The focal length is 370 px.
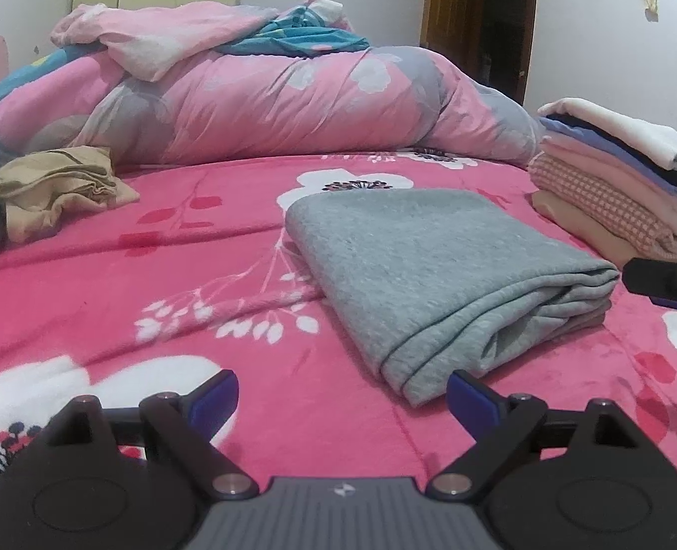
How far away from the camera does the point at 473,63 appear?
88.87 inches

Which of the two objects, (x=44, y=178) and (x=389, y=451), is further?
(x=44, y=178)

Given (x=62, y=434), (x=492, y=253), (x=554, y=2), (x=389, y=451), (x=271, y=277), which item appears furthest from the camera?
(x=554, y=2)

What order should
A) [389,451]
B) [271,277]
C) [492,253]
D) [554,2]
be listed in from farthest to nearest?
[554,2] > [271,277] > [492,253] > [389,451]

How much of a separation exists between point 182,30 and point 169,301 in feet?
1.899

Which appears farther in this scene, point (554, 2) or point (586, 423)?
point (554, 2)

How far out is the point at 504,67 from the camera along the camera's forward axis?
197.3 cm

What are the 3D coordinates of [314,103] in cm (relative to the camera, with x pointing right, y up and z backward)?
(-4.7, 33.3, -66.6)

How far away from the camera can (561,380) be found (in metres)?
0.223

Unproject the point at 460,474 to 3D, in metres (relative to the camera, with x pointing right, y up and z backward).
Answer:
(0.024, -0.039, -0.063)

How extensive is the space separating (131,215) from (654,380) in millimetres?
610

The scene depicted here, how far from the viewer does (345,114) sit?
701mm

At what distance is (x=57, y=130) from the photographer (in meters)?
0.495

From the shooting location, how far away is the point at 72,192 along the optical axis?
1.338ft

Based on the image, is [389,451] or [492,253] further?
[492,253]

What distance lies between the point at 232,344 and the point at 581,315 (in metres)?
0.275

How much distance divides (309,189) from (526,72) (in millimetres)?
1976

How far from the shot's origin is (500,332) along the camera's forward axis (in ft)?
0.704

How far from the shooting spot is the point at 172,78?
1.778 ft

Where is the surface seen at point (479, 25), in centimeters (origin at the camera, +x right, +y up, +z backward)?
(101.0, 182.8, -211.9)

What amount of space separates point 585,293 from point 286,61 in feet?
2.258

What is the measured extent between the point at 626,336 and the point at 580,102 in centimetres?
39.6

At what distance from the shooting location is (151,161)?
60.2cm
